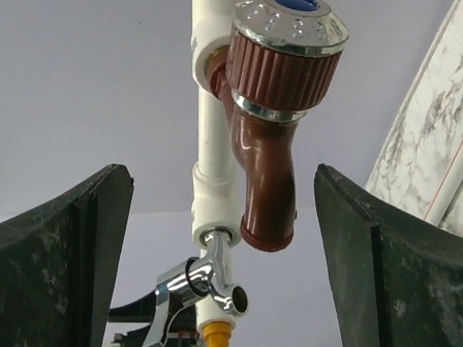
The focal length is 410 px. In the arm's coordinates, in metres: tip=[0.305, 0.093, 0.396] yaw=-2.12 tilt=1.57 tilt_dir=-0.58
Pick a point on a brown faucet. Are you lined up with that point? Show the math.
Brown faucet: pixel (271, 75)
Spot straight below the gripper: (246, 178)
Error right in the image ~ 0.042 m
Error up in the image ~ 0.010 m
Image right, in the arm's axes = (cos(yaw), sin(yaw)) = (cos(-2.12), sin(-2.12)) = (-0.522, -0.853)
Image up, in the arm's axes = (-sin(yaw), cos(yaw)) = (0.853, -0.522)
Move = error right * image right + error up * image up = 0.042 * (-0.522, -0.853) + 0.010 * (0.853, -0.522) = (-0.013, -0.041) m
Goal = tip + move = (0.305, 0.093) + (-0.013, -0.041) = (0.292, 0.052) m
Length of the move = sqrt((-0.013)**2 + (-0.041)**2) = 0.043 m
Lined up (within 0.02 m)? 0.043 >= 0.02, so no
